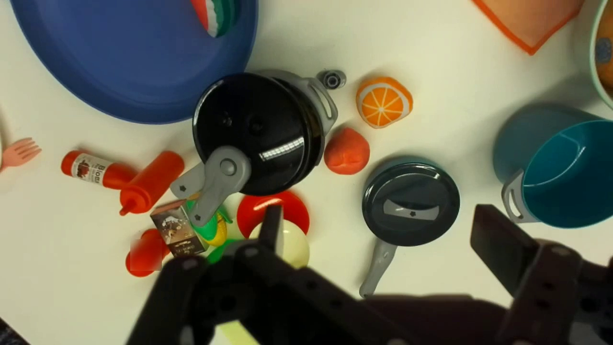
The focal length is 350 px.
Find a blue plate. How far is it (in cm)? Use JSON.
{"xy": [129, 52], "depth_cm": 39.2}
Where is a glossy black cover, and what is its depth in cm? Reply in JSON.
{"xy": [254, 127], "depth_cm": 31.8}
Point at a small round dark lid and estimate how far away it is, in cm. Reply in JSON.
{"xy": [413, 190], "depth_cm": 41.0}
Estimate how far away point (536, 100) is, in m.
0.390
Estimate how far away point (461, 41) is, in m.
0.371
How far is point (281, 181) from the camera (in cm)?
33.7
